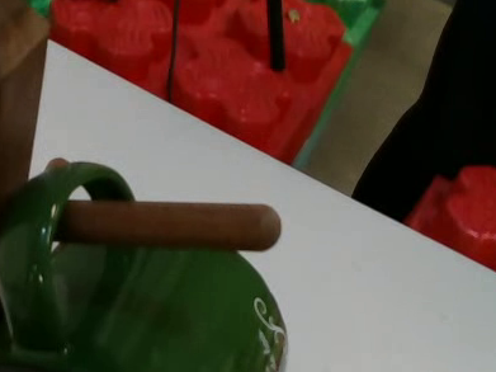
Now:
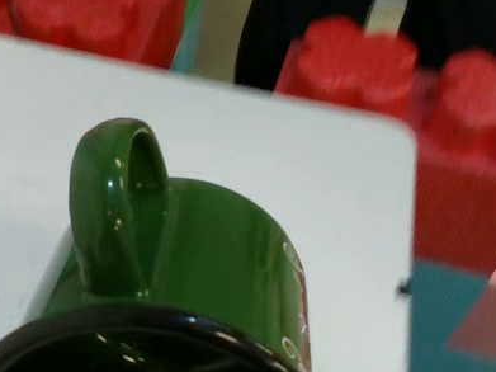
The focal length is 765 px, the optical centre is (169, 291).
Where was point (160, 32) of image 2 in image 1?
[300, 131]
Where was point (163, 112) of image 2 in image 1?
[308, 219]
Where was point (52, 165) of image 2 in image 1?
hidden
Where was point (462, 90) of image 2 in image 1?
out of view
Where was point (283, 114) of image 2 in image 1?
[433, 257]
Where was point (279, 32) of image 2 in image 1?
[421, 165]
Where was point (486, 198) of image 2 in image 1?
out of view
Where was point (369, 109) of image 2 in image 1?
out of view
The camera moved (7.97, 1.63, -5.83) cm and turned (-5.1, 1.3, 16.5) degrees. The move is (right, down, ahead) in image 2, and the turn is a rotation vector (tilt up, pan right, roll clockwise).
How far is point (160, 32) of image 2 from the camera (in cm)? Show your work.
Same point in image 1: (300, 131)
Lens distortion: small
Corrected for the turn = (300, 131) rotated by (5.1, -1.3, -16.5) degrees = (224, 31)
Shift in x = 224 - 160 = 64 px
Pixels from centre = 224 - 169 = 55 px
Depth = (focal length · move right - pixels from centre · move ahead) / shift = (765 · 7.97 - 55 · (-5.83)) / 64 = (6097.05 - (-320.65)) / 64 = 6417.7 / 64 = 100.3 cm
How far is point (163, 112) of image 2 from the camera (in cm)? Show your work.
Same point in image 1: (308, 219)
Lens distortion: small
Corrected for the turn = (308, 219) rotated by (5.1, -1.3, -16.5) degrees = (256, 116)
Shift in x = 256 - 163 = 93 px
Pixels from centre = 256 - 169 = 87 px
Depth = (focal length · move right - pixels from centre · move ahead) / shift = (765 · 7.97 - 87 · (-5.83)) / 93 = (6097.05 - (-507.21)) / 93 = 6604.26 / 93 = 71.0 cm
